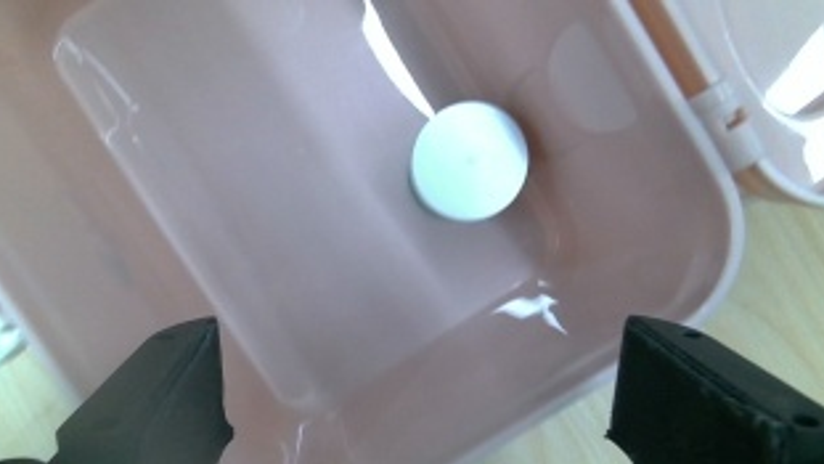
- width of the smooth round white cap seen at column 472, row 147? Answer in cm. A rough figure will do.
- Approximately 4 centimeters.
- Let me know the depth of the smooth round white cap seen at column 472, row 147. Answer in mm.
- Approximately 196 millimeters.
